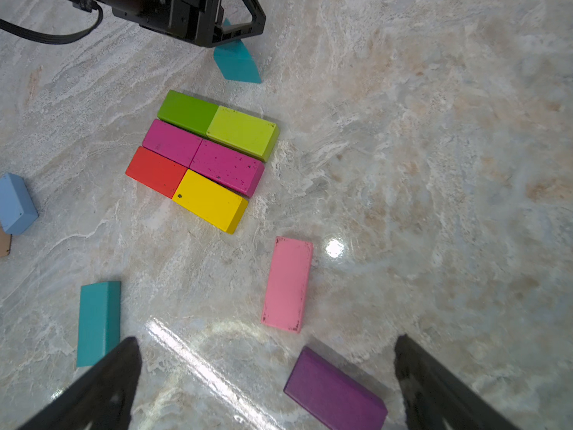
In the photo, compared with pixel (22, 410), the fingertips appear higher.
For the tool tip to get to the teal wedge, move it 3 centimetres to the left, 9 centimetres up and 21 centimetres forward.
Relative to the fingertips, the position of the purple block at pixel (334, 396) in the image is lower.
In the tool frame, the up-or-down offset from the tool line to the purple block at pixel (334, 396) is 9 centimetres down.
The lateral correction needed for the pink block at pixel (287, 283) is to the right.
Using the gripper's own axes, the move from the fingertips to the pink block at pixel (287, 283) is 1 centimetre to the right, 5 centimetres down and 8 centimetres forward.
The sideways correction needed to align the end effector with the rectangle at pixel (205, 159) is 6 centimetres to the left.
